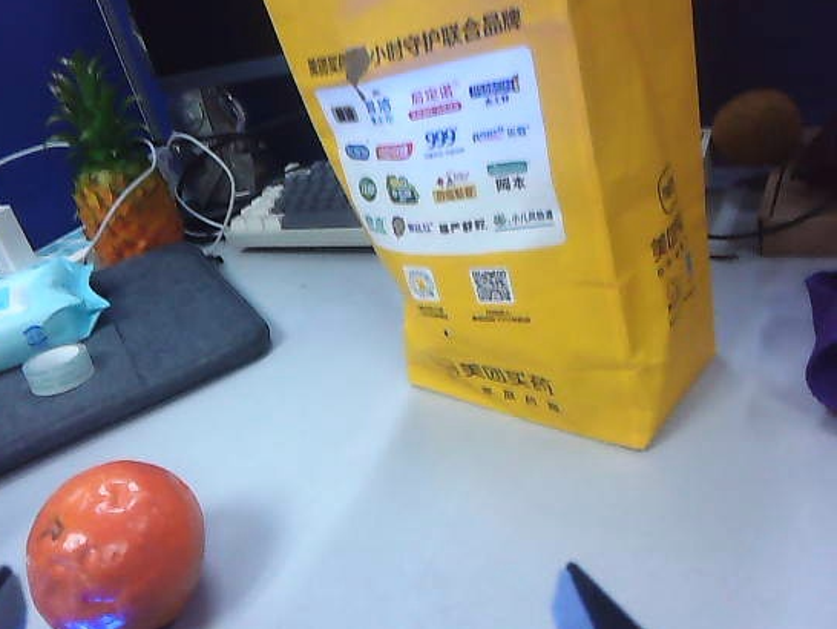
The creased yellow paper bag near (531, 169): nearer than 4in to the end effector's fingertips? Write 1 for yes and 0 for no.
0

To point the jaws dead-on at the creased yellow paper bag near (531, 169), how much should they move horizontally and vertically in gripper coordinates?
right by 3.1in, down by 0.9in

